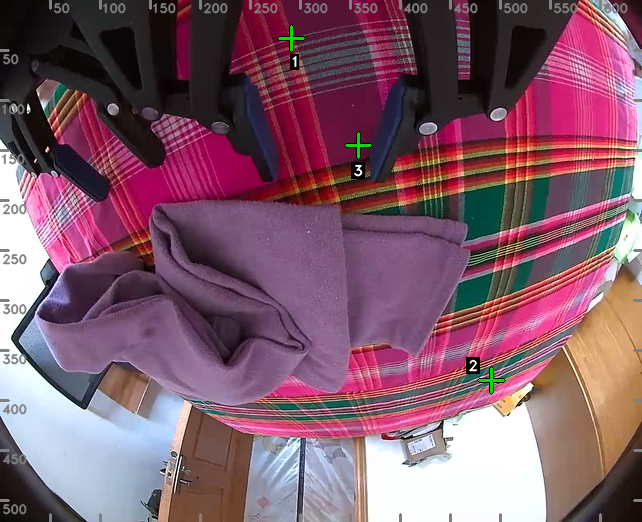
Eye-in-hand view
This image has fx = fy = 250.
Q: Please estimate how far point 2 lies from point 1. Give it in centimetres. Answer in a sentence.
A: The 3D distance between point 2 and point 1 comes to 50.2 cm.
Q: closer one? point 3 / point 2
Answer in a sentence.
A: Of point 3 and point 2, nearest the camera position is point 3.
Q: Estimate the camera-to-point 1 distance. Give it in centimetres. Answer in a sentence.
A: The estimated depth of point 1 from the camera is 8.9 cm.
